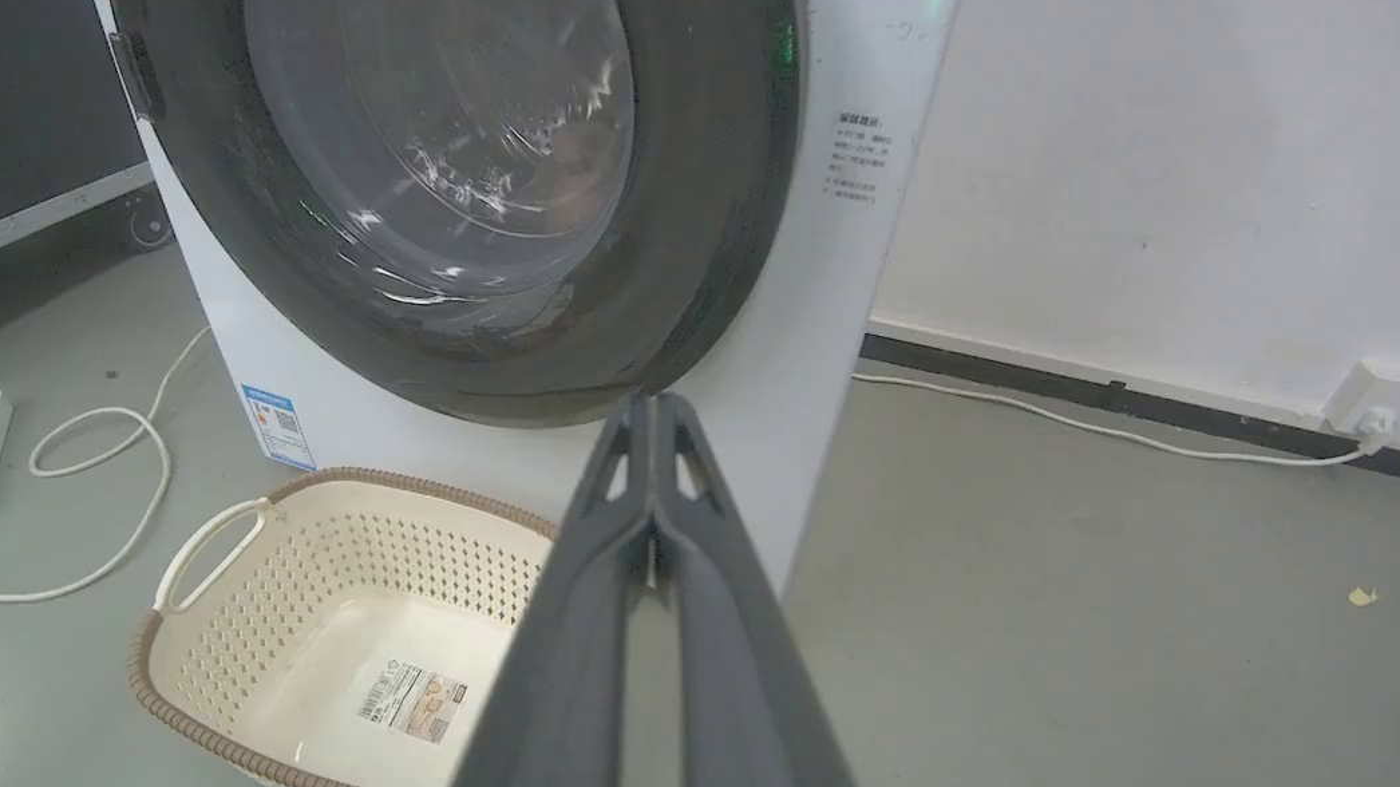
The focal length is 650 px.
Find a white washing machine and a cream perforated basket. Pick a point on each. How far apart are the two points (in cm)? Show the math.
White washing machine: at (536, 118), depth: about 44.7 cm
Cream perforated basket: at (315, 664), depth: about 59.7 cm
Offset across the image: about 49.9 cm
Depth offset = 59.7 - 44.7 = 15.0 cm
Straight-line distance = sqrt(offset across the image^2 + depth offset^2) = sqrt(49.9^2 + 15.0^2) = 52.1 cm
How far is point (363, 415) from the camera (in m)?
0.650
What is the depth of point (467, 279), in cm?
52.2
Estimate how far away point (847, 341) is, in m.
0.419
